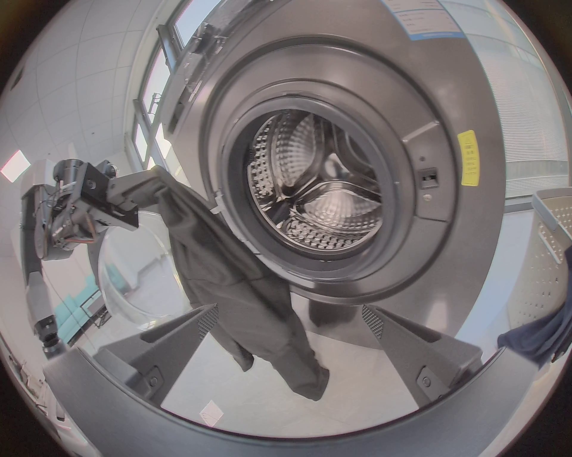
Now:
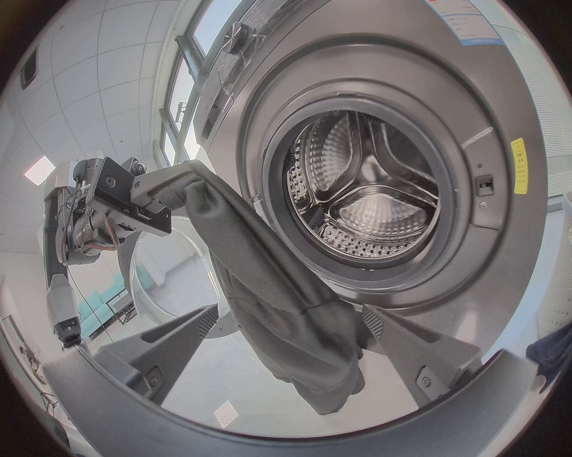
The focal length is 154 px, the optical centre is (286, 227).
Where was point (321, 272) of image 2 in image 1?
[281, 264]
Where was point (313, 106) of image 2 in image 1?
[264, 106]
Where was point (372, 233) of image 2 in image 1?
[336, 227]
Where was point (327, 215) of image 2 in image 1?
[293, 210]
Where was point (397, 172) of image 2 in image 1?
[360, 170]
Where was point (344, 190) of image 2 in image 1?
[308, 185]
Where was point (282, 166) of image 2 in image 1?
[242, 162]
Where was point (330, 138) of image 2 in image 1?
[297, 135]
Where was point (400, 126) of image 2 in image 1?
[340, 122]
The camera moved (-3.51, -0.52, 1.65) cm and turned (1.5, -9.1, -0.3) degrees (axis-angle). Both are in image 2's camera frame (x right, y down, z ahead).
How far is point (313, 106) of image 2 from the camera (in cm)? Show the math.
Same point in image 1: (264, 106)
Lens distortion: too large to triangulate
Depth ≈ 16.0 cm
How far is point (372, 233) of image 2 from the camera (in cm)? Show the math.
Same point in image 1: (336, 227)
Lens distortion: too large to triangulate
Depth ≈ 48.0 cm
